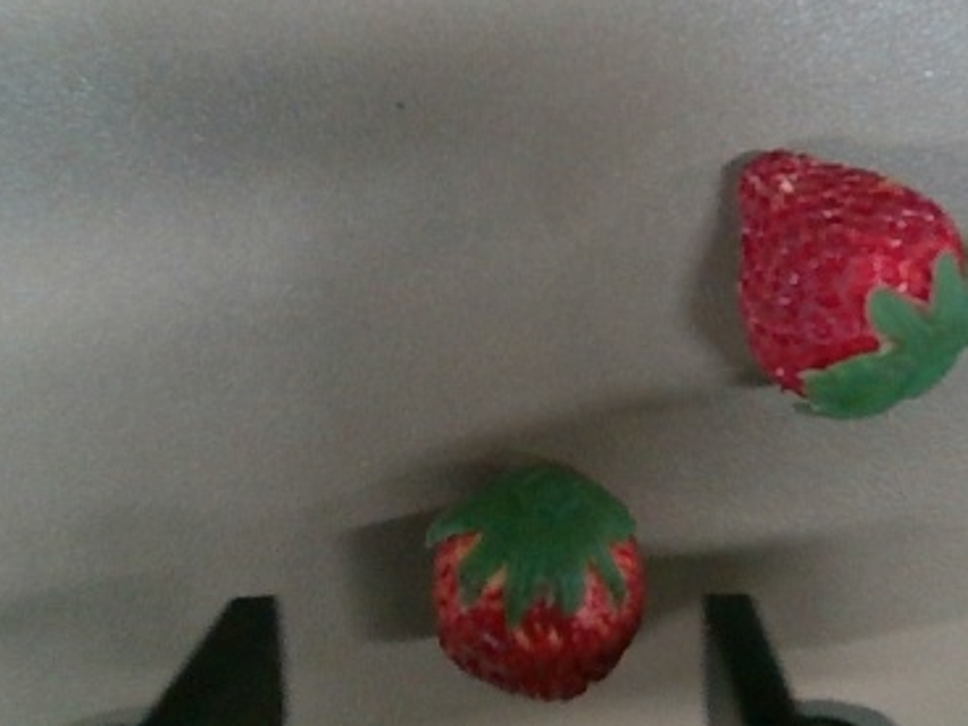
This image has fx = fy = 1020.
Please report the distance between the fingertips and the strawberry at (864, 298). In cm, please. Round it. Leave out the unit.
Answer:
8
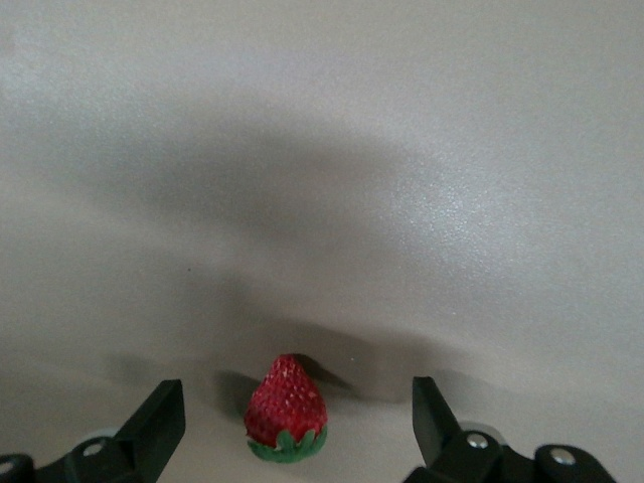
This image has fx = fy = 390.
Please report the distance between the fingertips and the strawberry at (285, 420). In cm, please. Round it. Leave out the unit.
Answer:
3
